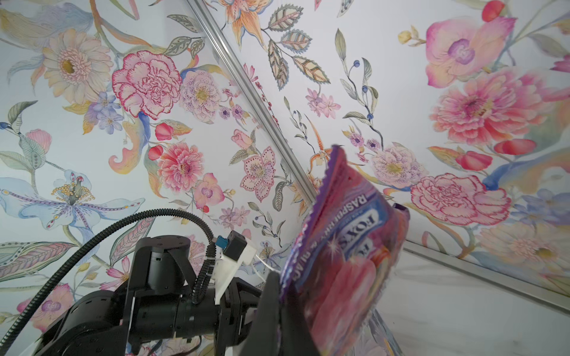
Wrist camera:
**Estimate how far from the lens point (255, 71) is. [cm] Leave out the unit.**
58.5

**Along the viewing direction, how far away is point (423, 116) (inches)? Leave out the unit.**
13.6

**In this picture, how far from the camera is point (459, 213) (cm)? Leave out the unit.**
41.3

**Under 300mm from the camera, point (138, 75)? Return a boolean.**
False

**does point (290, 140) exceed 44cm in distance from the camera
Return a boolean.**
True

